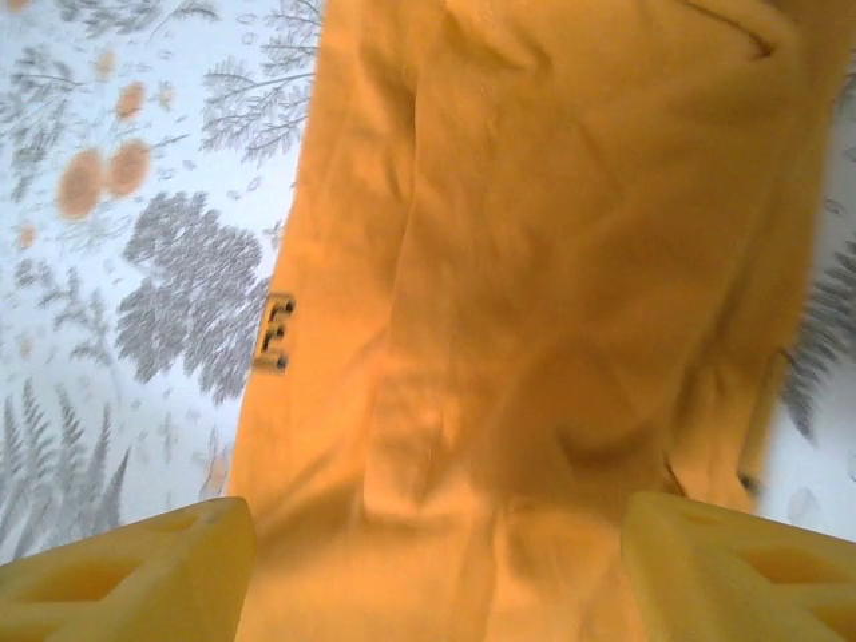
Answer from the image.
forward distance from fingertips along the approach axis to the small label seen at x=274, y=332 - 9.3 centimeters.
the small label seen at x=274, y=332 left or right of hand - Left.
